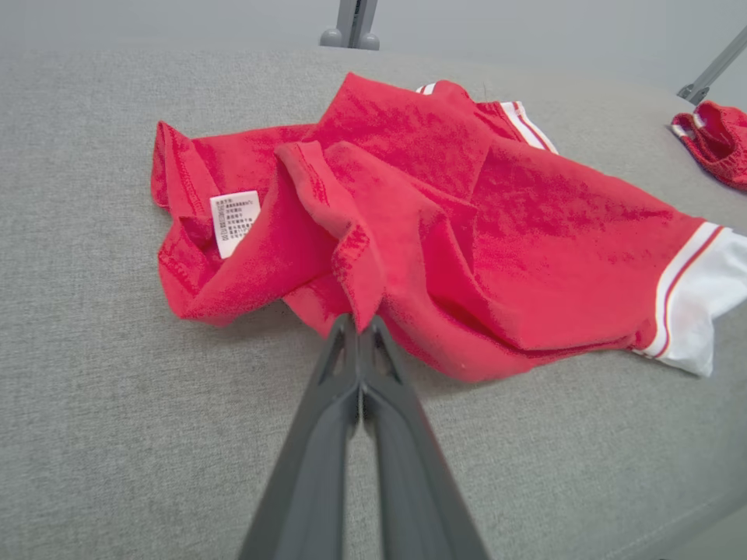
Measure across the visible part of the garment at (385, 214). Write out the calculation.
Physical size ≈ 40.5 cm
Endpoints: (154, 163), (746, 296)
Size in the image = sqrt((746 - 154)^2 + (296 - 163)^2) = 607 px
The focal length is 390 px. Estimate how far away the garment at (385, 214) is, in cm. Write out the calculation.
Distance from the camera = focal length * physical size / size in the image = 390 * 40.5 / 607 = 26.0 cm
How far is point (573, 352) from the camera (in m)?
0.239
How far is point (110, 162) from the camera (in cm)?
24.4
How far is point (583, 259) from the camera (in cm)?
26.4
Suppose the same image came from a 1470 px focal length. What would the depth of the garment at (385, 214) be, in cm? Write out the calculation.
Distance from the camera = focal length * physical size / size in the image = 1470 * 40.5 / 607 = 98.1 cm
